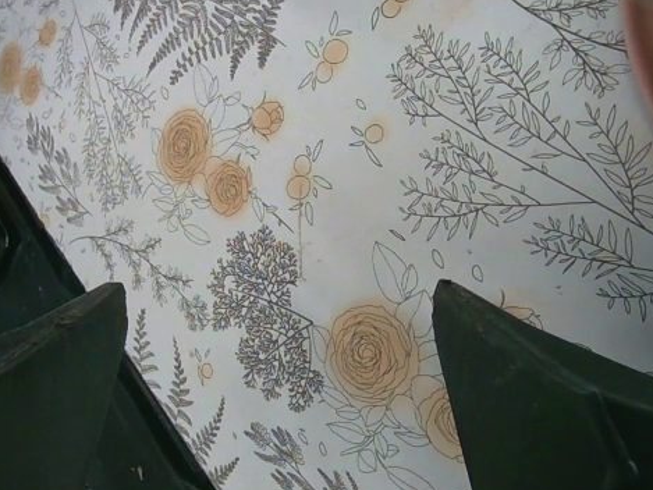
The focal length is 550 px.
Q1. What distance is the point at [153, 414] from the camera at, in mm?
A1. 289 mm

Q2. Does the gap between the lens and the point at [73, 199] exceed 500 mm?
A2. no

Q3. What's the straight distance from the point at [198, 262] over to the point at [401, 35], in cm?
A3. 14 cm

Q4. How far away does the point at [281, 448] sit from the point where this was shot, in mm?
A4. 242 mm

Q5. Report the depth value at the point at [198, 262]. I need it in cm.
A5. 27 cm

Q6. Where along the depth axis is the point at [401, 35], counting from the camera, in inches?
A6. 9 in

